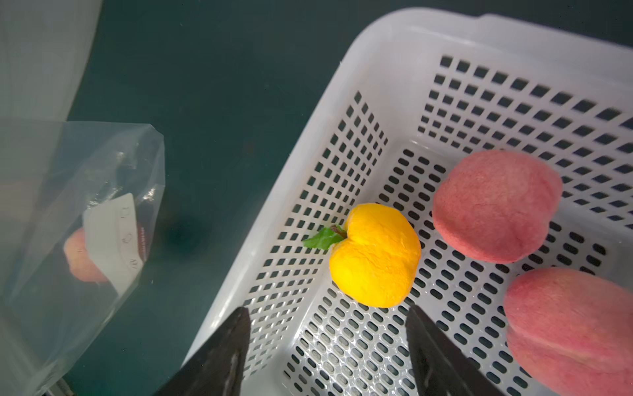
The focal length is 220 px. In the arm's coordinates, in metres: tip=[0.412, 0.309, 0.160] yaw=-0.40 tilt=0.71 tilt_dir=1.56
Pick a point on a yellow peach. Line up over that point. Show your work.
Yellow peach: at (375, 255)
Where the gripper would land: (351, 288)
Gap right in the picture ≈ 0.018 m
Gap up in the picture ≈ 0.022 m
Picture right, in the arm's axes = (cos(yaw), sin(yaw)) = (cos(-0.40), sin(-0.40)) = (0.921, -0.389)
Picture up, in the arm's axes = (-sin(yaw), cos(yaw)) = (0.389, 0.921)
Move = gap right × picture right + gap up × picture up = 0.018 × (0.921, -0.389) + 0.022 × (0.389, 0.921) = (0.025, 0.013) m
New position = tip + move = (0.412, 0.309) + (0.025, 0.013) = (0.437, 0.322) m
Distance to move = √(0.025² + 0.013²) = 0.028 m
Lined up to begin with (within 0.02 m)? 0.028 ≥ 0.02, so no
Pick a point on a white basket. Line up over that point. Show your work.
White basket: at (377, 40)
Where the gripper would land: (351, 288)
Gap right in the picture ≈ 0.027 m
Gap up in the picture ≈ 0.144 m
Picture right, in the arm's axes = (cos(yaw), sin(yaw)) = (cos(-0.40), sin(-0.40)) = (0.921, -0.389)
Picture up, in the arm's axes = (-sin(yaw), cos(yaw)) = (0.389, 0.921)
Move = gap right × picture right + gap up × picture up = 0.027 × (0.921, -0.389) + 0.144 × (0.389, 0.921) = (0.081, 0.122) m
New position = tip + move = (0.412, 0.309) + (0.081, 0.122) = (0.493, 0.431) m
Distance to move = √(0.081² + 0.122²) = 0.146 m
Lined up to begin with (within 0.02 m)? 0.146 ≥ 0.02, so no
